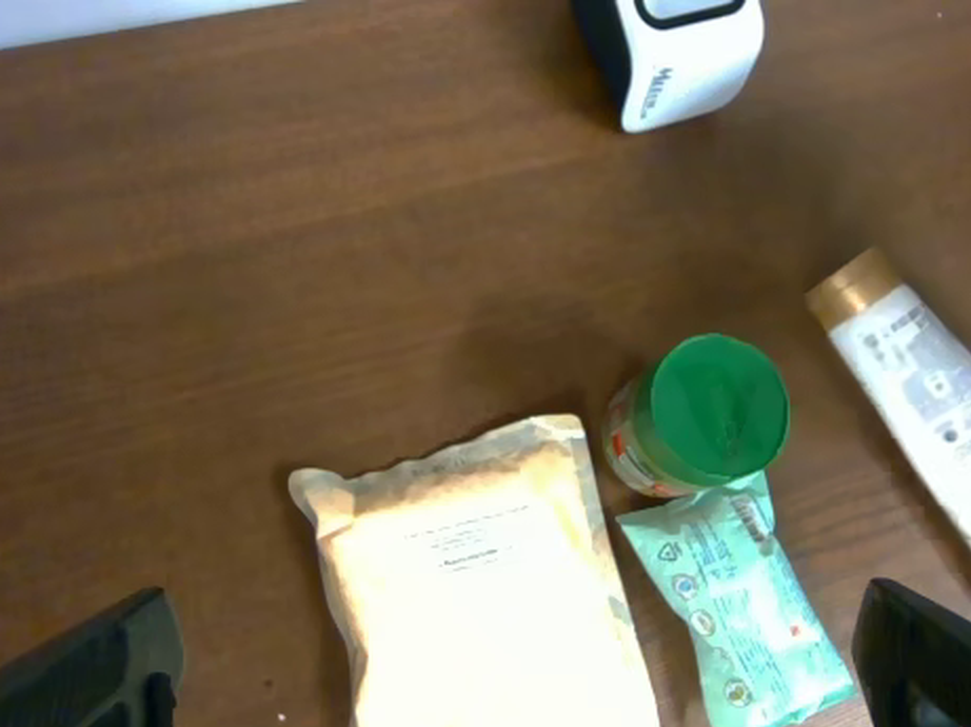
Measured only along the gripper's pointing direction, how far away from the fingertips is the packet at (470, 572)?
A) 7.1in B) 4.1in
A) 7.1in
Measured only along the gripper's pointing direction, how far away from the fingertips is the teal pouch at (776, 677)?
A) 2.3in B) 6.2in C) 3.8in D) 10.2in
B) 6.2in
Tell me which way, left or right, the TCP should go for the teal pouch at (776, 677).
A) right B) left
A) right
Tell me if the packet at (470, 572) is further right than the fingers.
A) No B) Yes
A) No
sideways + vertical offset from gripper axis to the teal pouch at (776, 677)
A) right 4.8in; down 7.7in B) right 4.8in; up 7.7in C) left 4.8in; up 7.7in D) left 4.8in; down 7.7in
A) right 4.8in; down 7.7in
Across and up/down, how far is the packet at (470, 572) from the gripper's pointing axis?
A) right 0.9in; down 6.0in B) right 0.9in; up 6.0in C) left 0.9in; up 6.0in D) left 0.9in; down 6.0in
D) left 0.9in; down 6.0in
